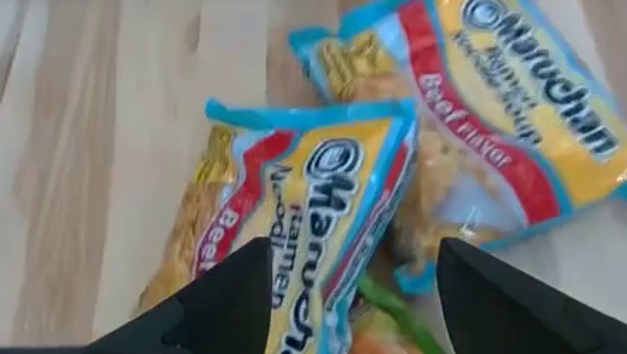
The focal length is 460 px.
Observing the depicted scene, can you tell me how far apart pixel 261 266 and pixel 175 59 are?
0.228 metres

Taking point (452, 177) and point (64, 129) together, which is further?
point (64, 129)

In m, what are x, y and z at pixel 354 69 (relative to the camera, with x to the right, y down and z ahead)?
(0.019, -0.051, 0.219)

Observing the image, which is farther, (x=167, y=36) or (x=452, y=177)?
(x=167, y=36)

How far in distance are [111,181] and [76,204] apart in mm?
23

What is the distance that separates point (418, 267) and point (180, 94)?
6.80 inches

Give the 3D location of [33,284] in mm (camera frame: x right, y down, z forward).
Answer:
(-148, 57, 240)

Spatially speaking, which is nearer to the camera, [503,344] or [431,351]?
[503,344]

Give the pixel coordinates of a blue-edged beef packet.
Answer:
[287, 256]

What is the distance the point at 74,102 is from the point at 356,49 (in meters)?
0.183

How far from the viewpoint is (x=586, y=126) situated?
183 millimetres

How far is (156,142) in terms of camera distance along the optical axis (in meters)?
0.263

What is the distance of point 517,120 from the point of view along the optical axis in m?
0.188

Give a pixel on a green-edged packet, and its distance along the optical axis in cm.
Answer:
(388, 340), 16.5 cm

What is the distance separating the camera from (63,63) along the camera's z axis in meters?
0.302

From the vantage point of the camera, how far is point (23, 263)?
247mm

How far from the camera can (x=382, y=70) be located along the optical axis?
21.3 centimetres

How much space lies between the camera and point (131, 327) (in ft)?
0.212

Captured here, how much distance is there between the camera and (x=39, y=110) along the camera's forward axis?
290 millimetres
